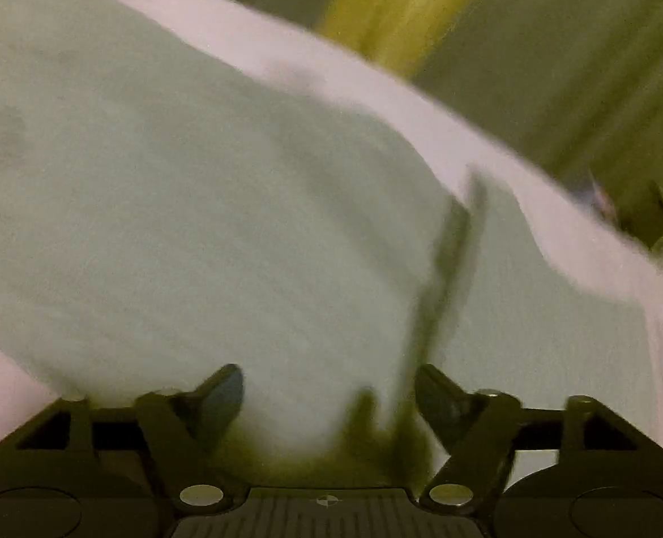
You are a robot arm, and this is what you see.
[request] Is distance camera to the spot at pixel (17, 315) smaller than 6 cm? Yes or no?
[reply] no
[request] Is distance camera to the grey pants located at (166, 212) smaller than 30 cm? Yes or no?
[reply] yes
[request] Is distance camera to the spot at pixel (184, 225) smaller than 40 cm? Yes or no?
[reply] yes
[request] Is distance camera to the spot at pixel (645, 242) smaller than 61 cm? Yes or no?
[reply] no
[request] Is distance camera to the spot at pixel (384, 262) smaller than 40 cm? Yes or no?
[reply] yes
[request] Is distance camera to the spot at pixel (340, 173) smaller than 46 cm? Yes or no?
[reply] yes
